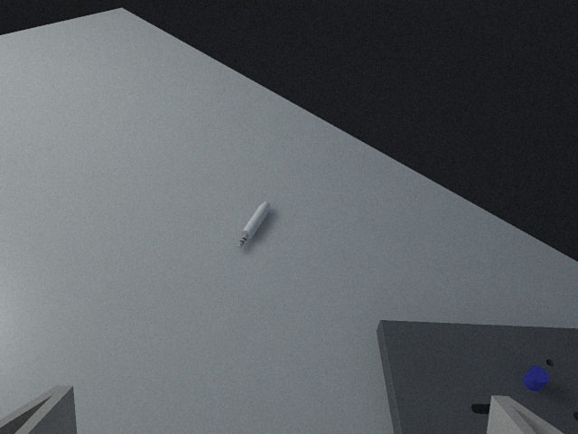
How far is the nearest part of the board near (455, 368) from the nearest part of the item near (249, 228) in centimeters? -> 11
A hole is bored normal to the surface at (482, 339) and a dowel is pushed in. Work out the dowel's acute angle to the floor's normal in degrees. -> 0
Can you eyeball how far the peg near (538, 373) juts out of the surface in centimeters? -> 1
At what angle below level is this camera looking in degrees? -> 42
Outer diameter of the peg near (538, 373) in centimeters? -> 1
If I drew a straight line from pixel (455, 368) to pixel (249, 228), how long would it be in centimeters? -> 17
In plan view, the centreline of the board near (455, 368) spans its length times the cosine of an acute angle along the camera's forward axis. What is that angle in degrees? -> 84
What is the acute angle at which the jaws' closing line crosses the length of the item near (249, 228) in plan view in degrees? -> 70
